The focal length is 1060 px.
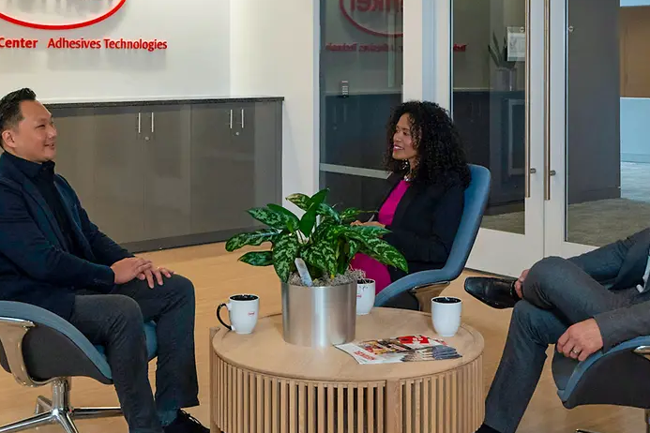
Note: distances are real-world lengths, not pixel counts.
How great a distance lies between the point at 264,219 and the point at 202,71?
18.8ft

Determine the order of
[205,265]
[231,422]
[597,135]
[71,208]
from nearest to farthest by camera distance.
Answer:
[231,422], [71,208], [597,135], [205,265]

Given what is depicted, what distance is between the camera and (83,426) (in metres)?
4.43

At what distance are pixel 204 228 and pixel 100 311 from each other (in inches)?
191

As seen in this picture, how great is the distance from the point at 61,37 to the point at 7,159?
452 centimetres

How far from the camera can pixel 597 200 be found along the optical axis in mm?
6643

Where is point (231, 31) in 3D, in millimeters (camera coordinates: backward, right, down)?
(-9365, -827, -1634)

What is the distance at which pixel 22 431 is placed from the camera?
14.3ft

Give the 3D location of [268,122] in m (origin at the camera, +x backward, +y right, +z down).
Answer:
(-8.86, -0.47, -0.79)

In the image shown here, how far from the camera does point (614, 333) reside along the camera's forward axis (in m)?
3.45

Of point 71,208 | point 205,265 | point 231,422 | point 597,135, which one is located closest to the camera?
point 231,422

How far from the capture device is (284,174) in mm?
9000

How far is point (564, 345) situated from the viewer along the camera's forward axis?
11.6ft

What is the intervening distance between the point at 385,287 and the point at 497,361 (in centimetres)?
91

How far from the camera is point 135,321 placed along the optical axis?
384 centimetres

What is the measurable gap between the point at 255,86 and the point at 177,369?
5322 millimetres

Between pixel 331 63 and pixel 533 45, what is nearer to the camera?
pixel 533 45

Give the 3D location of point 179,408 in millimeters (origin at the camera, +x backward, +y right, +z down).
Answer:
(-4148, -561, 741)

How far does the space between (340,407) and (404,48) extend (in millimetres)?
4781

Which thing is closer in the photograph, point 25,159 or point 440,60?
point 25,159

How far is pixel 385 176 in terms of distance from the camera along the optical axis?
8.06 metres

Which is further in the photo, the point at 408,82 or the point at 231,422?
the point at 408,82

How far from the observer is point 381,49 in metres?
8.04
